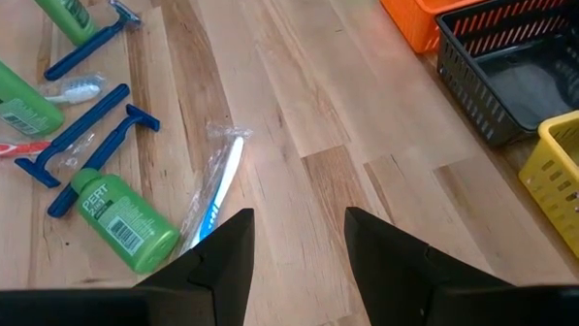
(1) To bring the green bottle near x=73, y=23 horizontally closer to the toothbrush near x=222, y=187, is moving it rightward in the image the wrong way?
a: no
b: yes
Solution: a
(2) Numbering the items starting from the image's left edge, which gets number 1, the toothbrush near x=222, y=187 or the green bottle near x=73, y=23?
a: the green bottle
b: the toothbrush
Solution: a
